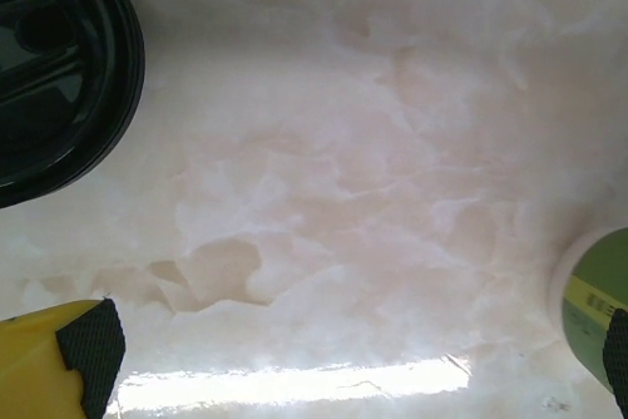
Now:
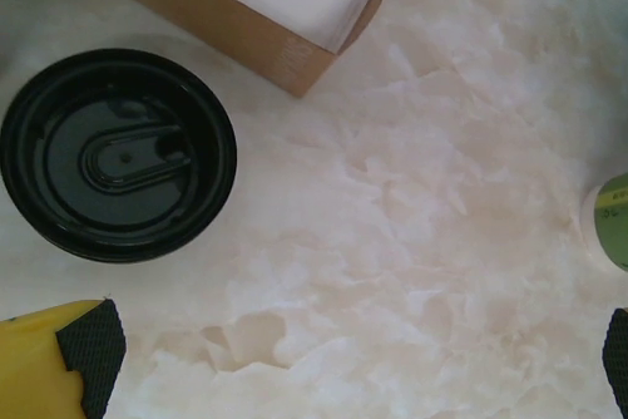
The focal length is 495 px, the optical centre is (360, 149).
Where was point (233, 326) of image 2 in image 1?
[190, 259]
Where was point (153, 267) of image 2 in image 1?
[73, 193]
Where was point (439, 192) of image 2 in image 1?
[484, 58]
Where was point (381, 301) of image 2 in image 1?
[393, 217]
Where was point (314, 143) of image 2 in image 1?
out of view
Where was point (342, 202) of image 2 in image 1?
[333, 85]
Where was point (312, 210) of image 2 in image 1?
[288, 99]
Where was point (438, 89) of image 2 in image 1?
out of view
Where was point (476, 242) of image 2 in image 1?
[539, 128]
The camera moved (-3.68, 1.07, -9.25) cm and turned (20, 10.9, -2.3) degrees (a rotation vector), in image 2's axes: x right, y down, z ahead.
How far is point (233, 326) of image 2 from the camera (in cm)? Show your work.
In image 1: (190, 259)
Lens distortion: small
Without the rotation = (190, 259) rotated by (-20, -10.9, 2.3) degrees = (25, 477)
Disparity in x = 25 − 233 = -208 px
Pixels from centre = 25 − 360 = -335 px
Depth = (focal length × move right − pixels from centre × move ahead) / disparity = (495 × (-3.68) − (-335) × (-9.25)) / (-208) = (-1821.6 − 3098.75) / (-208) = -4920.35 / (-208) = 23.7 cm
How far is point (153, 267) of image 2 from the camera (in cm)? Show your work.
In image 1: (73, 193)
Lens distortion: small
Without the rotation = (73, 193) rotated by (-20, -10.9, 2.3) degrees = (-118, 386)
Disparity in x = -118 − 153 = -271 px
Pixels from centre = -118 − 360 = -478 px
Depth = (focal length × move right − pixels from centre × move ahead) / disparity = (495 × (-3.68) − (-478) × (-9.25)) / (-271) = (-1821.6 − 4421.5) / (-271) = -6243.1 / (-271) = 23.0 cm
